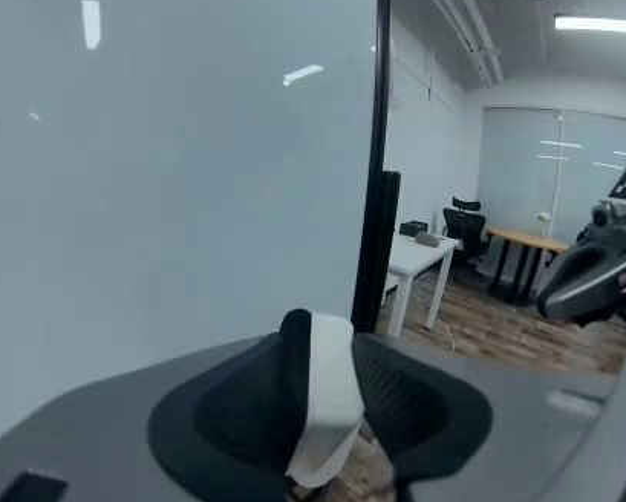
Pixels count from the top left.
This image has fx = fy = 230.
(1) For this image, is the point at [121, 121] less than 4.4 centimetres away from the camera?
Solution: Nope
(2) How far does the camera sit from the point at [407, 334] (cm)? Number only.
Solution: 173.1
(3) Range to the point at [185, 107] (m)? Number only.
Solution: 0.090
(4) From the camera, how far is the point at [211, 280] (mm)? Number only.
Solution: 130
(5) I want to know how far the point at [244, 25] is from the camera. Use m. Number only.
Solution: 0.090
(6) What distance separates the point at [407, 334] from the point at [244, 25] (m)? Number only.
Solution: 1.983
